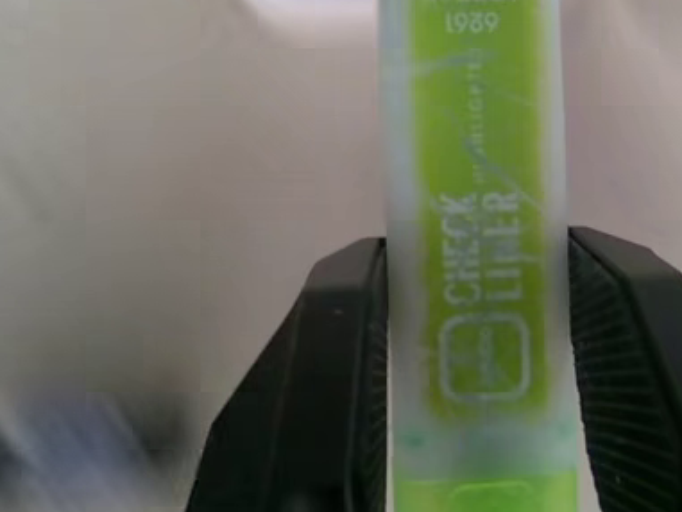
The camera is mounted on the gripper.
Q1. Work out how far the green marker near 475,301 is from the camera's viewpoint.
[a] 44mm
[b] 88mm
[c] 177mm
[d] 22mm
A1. [b] 88mm

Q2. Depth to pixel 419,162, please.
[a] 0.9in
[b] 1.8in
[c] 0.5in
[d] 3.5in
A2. [d] 3.5in

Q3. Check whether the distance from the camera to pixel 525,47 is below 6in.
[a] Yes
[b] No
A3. [a] Yes

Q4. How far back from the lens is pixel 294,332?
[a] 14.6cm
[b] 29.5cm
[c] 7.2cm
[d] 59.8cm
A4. [c] 7.2cm

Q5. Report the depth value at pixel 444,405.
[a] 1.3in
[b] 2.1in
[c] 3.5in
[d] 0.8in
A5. [c] 3.5in

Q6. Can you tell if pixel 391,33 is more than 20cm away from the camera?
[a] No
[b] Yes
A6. [a] No

